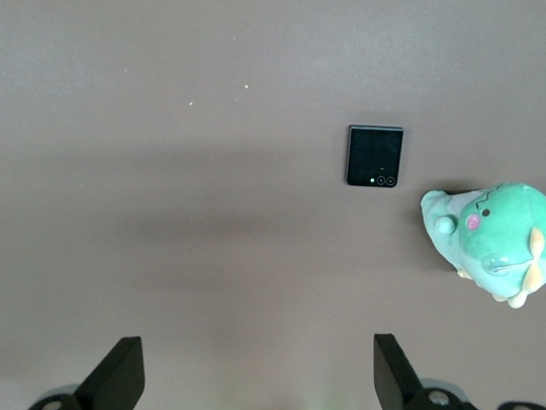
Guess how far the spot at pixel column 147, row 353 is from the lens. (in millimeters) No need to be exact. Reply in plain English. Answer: Close to 654 mm.
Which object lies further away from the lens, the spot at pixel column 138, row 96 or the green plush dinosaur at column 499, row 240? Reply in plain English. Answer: The farther one is the spot at pixel column 138, row 96.
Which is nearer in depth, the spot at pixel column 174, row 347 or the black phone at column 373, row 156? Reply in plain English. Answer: I'd say the black phone at column 373, row 156.
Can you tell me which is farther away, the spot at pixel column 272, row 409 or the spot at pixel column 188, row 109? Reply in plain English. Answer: The spot at pixel column 272, row 409 is farther.
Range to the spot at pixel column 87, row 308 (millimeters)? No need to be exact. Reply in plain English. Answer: About 639 mm from the camera.
